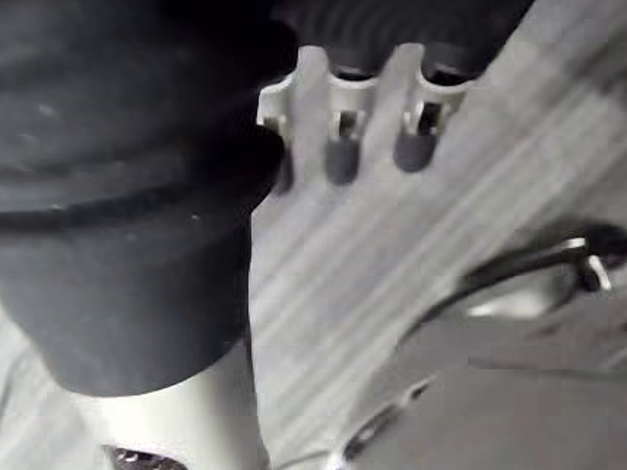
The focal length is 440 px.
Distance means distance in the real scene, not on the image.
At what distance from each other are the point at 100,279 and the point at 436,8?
9.8 centimetres

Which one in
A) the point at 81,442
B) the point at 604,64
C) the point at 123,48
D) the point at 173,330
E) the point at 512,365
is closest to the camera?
the point at 123,48

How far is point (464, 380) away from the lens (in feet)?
0.660

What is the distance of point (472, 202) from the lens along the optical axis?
59.1cm

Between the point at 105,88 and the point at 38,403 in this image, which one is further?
the point at 38,403

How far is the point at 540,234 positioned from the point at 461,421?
17.97 inches

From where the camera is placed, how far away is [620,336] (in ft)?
0.567

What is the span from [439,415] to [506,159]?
47.4cm

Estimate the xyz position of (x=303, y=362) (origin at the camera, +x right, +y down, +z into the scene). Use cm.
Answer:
(-1.5, 18.4, 64.6)

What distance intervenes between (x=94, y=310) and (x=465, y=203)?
1.908ft

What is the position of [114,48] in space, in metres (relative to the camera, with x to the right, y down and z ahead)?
(-0.022, -0.020, 0.048)

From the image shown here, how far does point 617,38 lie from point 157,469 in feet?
2.258

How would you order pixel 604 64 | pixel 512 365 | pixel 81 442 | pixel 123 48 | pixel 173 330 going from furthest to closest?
pixel 81 442
pixel 604 64
pixel 512 365
pixel 173 330
pixel 123 48

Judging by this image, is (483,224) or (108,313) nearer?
(108,313)

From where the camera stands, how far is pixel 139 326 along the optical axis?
0.224 ft

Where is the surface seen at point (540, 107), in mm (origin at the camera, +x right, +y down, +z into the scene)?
(295, -167, 574)

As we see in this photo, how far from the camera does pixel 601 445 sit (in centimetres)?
13.9

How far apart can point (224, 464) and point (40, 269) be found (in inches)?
2.01

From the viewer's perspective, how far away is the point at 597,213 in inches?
21.62

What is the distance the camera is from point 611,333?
0.579 ft

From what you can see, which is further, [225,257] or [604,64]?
[604,64]

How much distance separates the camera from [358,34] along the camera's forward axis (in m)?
0.115

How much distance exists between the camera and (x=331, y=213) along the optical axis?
648 mm
